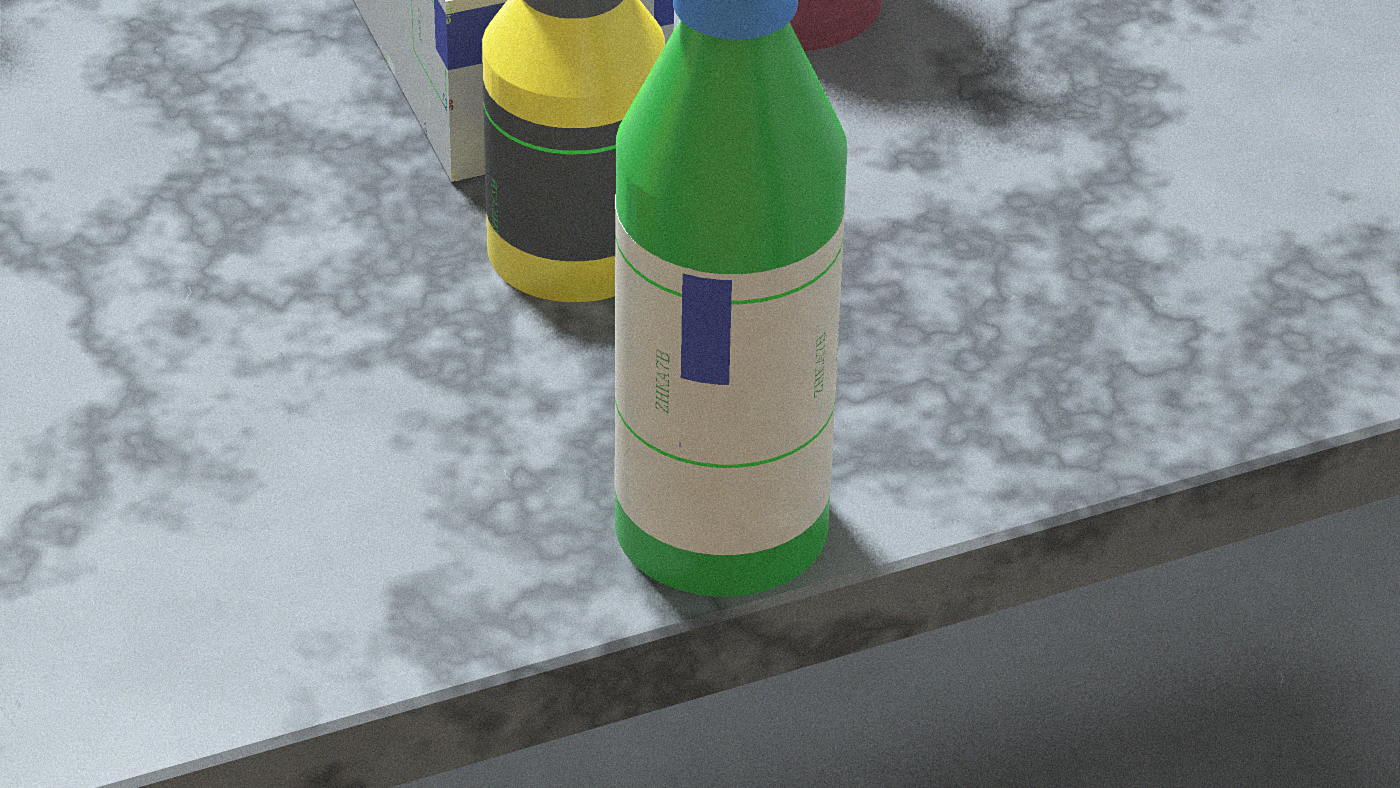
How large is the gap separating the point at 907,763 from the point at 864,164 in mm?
1032

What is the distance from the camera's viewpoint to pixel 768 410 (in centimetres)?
100.1

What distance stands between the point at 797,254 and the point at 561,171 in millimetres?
146

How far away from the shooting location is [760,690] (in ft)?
7.27

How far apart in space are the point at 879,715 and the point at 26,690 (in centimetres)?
122.9

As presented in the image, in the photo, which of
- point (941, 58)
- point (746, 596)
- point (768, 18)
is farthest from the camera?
point (941, 58)

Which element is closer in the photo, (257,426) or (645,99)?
(645,99)

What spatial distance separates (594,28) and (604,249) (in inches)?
2.78

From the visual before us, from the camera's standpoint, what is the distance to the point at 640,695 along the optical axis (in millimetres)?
1041

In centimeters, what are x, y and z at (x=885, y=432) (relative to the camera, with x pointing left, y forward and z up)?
(-5.1, 109.1, -1.1)

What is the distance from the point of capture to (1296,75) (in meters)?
1.22

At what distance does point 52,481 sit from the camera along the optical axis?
1.07 m

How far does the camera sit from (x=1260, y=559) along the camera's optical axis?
230.5 cm

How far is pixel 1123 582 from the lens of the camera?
90.10 inches

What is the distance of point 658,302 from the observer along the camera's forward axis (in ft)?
3.23

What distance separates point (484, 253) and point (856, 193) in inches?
4.44

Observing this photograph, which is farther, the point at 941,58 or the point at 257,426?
the point at 941,58

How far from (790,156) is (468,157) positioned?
230mm

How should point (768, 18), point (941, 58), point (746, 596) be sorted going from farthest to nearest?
point (941, 58), point (746, 596), point (768, 18)

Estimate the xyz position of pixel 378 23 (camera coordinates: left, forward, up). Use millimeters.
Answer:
(99, 1216, 114)

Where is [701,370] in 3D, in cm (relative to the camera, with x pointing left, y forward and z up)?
(0.0, 99.0, 0.6)

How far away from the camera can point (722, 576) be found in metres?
1.04
